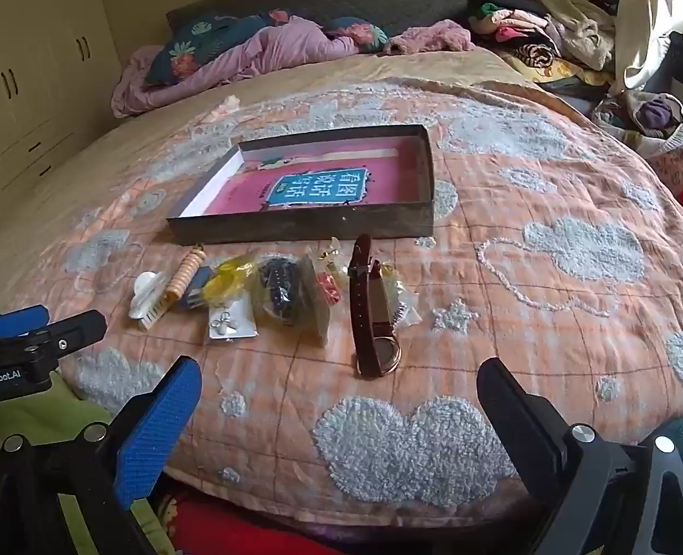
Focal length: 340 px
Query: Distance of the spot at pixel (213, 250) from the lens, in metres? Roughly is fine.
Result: 0.37
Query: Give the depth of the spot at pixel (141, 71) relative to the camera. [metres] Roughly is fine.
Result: 1.35
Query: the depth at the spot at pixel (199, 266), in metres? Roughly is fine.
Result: 0.32
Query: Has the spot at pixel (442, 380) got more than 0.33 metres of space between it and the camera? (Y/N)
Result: N
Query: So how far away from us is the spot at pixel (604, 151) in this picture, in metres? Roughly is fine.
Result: 0.40
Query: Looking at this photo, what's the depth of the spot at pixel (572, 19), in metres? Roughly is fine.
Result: 1.02
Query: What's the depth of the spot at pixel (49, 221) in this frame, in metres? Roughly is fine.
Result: 0.60
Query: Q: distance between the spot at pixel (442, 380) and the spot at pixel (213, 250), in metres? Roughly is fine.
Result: 0.28
